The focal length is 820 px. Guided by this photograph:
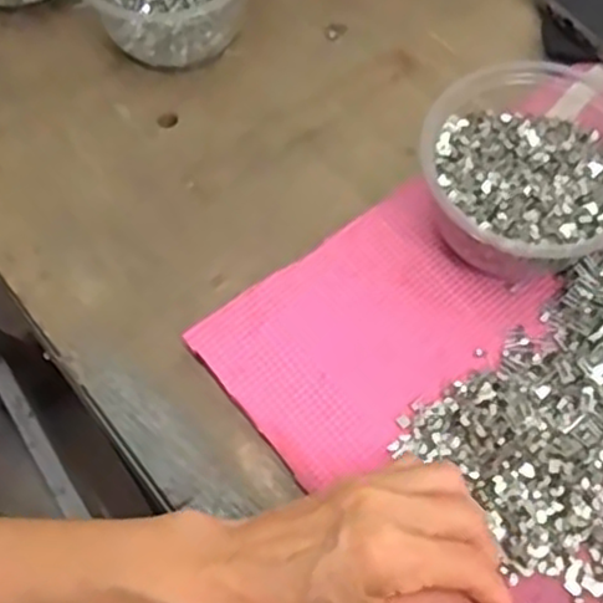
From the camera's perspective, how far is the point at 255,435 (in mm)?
419

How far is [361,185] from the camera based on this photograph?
0.506 m

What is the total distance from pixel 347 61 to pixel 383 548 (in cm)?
34.0

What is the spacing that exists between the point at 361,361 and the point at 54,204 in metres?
0.204

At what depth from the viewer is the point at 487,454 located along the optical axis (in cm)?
39.3

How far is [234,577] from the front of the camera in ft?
1.089

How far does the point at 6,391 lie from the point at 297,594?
788 millimetres

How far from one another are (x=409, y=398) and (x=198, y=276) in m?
0.141

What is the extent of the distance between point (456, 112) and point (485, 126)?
1.8 centimetres

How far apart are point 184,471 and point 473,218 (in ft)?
0.631

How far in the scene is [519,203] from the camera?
0.418m

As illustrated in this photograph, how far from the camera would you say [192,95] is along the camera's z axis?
0.527 meters

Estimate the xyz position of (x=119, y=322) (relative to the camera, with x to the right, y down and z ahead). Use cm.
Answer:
(-10.2, 1.3, 45.6)

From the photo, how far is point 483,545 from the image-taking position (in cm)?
34.5

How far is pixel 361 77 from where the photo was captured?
0.540 metres

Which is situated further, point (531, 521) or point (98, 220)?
point (98, 220)

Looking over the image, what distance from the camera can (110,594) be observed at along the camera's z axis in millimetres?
331

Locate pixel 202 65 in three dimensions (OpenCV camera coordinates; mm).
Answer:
(-64, -147, 535)

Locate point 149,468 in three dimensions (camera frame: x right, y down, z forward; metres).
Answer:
(-0.079, 0.087, 0.413)
